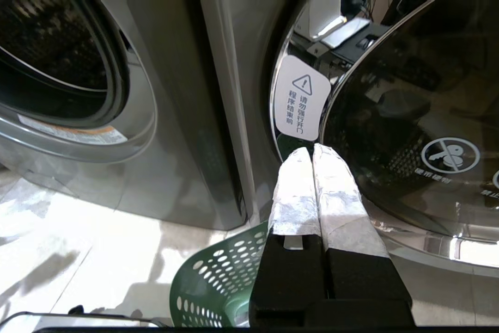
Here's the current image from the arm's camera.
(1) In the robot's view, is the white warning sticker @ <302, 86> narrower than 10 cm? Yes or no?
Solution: Yes.
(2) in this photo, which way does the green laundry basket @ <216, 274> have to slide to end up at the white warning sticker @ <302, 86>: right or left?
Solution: Right.
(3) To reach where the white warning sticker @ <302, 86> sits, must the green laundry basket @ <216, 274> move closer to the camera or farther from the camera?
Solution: Closer.
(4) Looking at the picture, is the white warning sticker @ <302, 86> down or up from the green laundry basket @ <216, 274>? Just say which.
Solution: Up.
